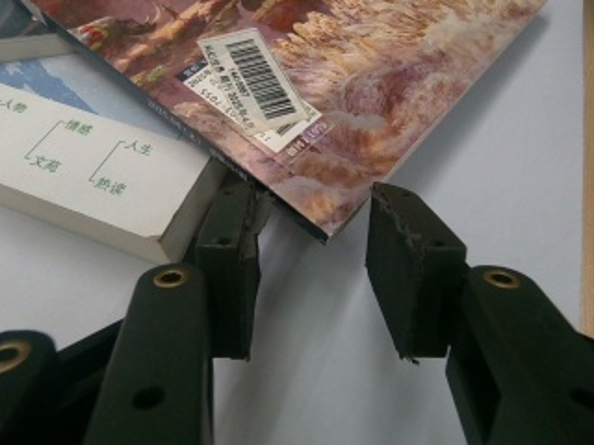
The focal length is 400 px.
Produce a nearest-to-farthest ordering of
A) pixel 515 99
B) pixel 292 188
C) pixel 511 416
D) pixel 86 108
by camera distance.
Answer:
pixel 511 416, pixel 292 188, pixel 86 108, pixel 515 99

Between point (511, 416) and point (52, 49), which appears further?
point (52, 49)

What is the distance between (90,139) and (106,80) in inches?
1.03

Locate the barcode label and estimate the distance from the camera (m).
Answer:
(257, 86), 0.113 m

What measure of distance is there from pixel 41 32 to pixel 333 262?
0.390ft

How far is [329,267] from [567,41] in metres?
0.169

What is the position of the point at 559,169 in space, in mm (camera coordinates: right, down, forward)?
(96, -19, 149)

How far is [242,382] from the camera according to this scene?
0.102m

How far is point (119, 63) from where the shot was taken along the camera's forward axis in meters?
0.107

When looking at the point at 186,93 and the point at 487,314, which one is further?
the point at 186,93

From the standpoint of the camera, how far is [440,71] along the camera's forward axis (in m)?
0.138

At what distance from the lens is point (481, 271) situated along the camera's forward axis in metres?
0.073

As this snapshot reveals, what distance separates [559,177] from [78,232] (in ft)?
0.536

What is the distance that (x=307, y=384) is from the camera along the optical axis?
4.07 inches

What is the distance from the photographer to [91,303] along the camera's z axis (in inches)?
4.29

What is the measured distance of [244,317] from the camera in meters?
0.077

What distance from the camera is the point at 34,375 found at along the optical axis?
5.2cm

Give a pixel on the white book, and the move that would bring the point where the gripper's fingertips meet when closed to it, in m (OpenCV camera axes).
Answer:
(34, 147), offset (-0.082, -0.023, 0.000)

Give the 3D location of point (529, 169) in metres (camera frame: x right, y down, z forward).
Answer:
(0.084, -0.019, 0.147)
